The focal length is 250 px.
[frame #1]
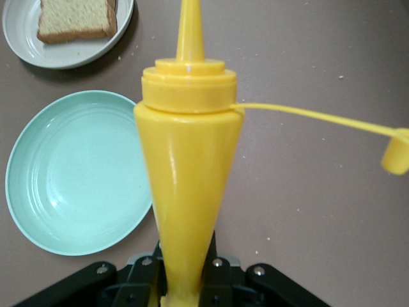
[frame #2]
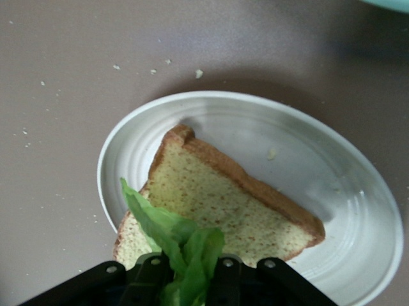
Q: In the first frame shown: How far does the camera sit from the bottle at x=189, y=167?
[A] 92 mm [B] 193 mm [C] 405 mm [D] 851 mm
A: [A] 92 mm
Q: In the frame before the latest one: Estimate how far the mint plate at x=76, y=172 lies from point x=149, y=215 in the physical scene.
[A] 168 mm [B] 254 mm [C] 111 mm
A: [C] 111 mm
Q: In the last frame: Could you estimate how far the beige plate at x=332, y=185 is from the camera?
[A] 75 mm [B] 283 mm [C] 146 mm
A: [C] 146 mm
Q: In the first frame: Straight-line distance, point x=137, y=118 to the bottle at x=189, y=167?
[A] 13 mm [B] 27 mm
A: [B] 27 mm
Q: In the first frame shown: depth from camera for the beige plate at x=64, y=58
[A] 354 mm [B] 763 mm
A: [A] 354 mm
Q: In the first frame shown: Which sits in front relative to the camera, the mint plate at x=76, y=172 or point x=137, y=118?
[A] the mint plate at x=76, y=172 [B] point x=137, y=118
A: [B] point x=137, y=118
